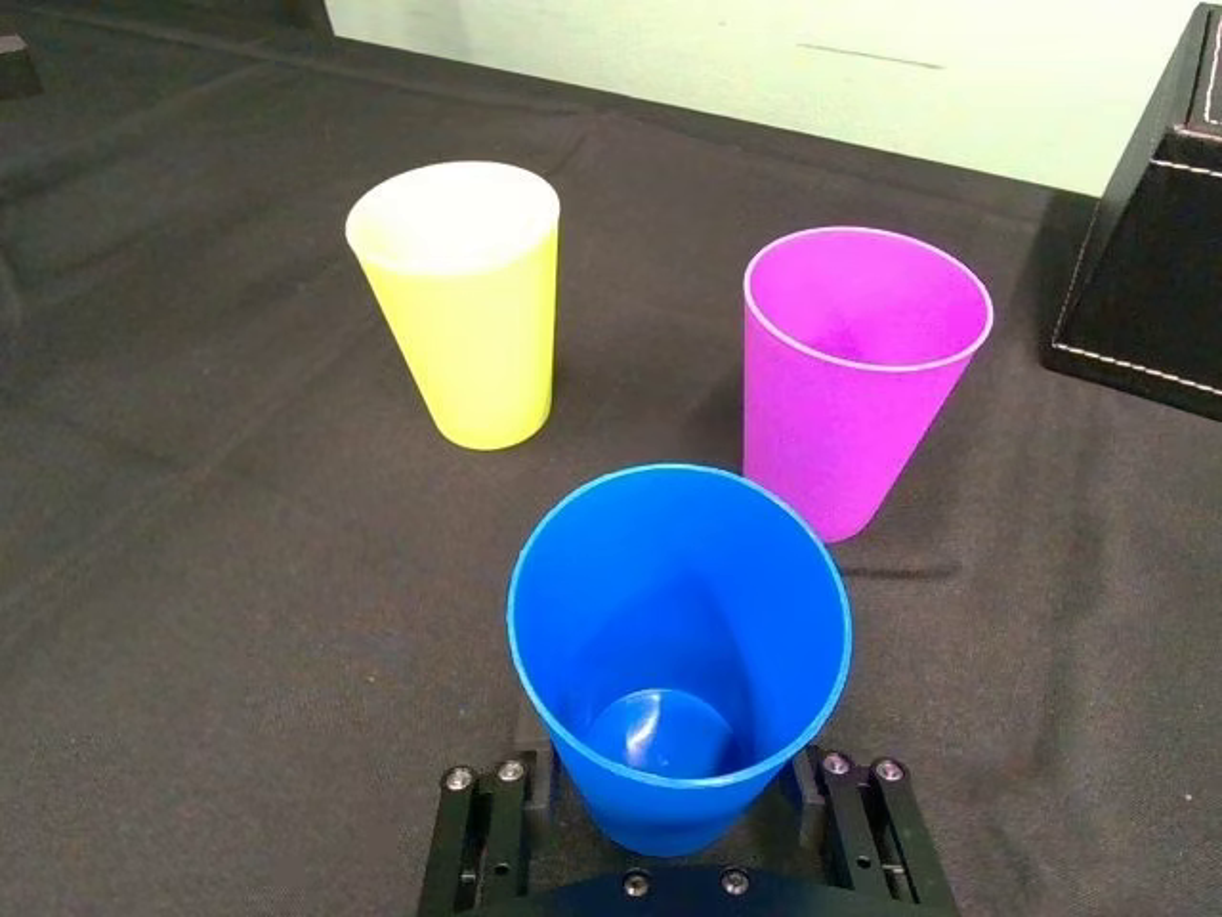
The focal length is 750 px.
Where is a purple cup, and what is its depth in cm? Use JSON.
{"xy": [863, 373], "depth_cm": 17.6}
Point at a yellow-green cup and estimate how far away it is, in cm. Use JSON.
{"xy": [464, 298], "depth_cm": 21.2}
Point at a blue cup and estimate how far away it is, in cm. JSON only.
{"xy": [678, 650], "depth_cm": 18.4}
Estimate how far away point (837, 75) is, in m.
0.65
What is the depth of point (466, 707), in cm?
20.9
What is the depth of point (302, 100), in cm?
47.8
